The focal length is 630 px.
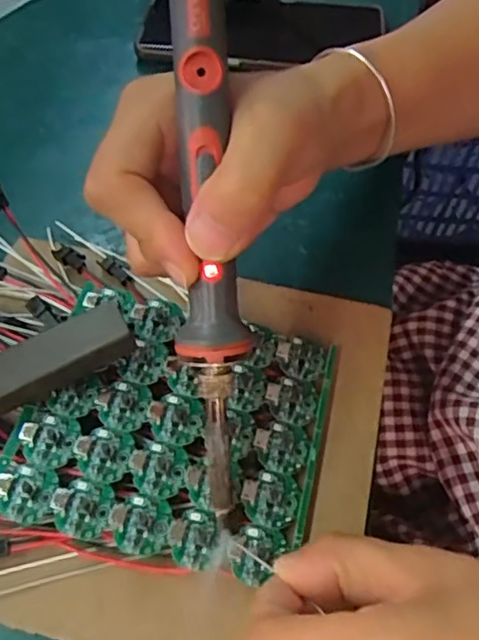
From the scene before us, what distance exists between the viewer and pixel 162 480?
0.819 ft

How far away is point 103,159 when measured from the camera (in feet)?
0.684

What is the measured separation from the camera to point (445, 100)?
0.310m

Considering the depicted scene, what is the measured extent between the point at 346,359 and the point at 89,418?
117mm

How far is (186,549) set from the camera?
237 mm

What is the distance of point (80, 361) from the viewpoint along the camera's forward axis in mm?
257

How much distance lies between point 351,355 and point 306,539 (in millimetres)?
87

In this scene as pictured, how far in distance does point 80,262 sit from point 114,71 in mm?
172

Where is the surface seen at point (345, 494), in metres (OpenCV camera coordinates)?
(0.043, 0.070, 0.257)

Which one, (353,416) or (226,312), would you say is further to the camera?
(353,416)

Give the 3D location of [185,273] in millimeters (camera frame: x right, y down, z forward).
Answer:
(-18, -15, 211)

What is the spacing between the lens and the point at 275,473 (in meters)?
0.255

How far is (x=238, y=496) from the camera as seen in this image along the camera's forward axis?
0.249 m

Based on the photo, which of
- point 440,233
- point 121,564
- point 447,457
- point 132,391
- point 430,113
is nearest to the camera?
point 121,564

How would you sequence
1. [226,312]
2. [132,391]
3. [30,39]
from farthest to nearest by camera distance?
[30,39]
[132,391]
[226,312]

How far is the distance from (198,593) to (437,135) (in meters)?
0.253

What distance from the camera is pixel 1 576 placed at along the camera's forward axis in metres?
0.242

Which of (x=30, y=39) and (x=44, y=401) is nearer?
(x=44, y=401)

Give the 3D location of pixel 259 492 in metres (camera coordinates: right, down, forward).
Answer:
(0.008, 0.067, 0.250)

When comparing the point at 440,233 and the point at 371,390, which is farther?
the point at 440,233

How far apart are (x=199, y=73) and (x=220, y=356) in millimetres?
95

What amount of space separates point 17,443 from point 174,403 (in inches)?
2.49

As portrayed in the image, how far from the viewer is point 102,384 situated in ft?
0.893
